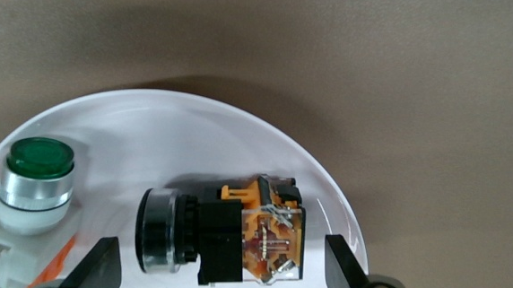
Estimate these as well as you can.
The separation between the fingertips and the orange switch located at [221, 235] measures 2.5 cm.
